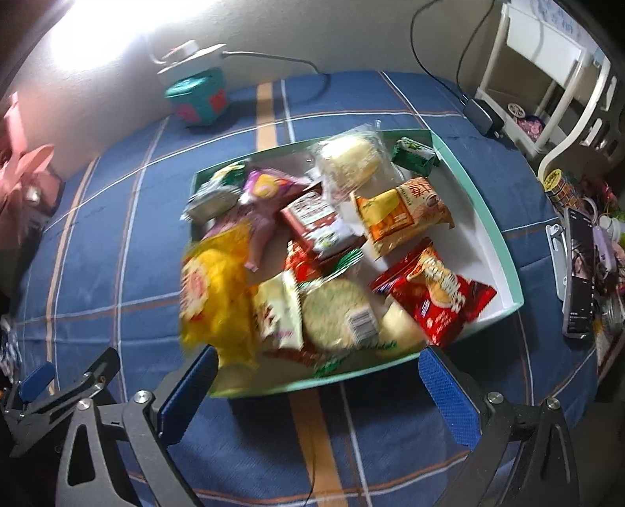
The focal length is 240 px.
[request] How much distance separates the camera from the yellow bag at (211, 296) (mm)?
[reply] 145 mm
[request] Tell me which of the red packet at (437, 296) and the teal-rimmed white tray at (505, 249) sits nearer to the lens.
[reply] The red packet
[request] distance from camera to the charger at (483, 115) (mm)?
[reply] 279 mm
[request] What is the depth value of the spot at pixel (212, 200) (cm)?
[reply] 20.3 cm
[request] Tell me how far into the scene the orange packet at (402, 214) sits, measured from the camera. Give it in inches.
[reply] 7.7 in
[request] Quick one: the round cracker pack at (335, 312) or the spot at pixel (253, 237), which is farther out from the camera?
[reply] The spot at pixel (253, 237)
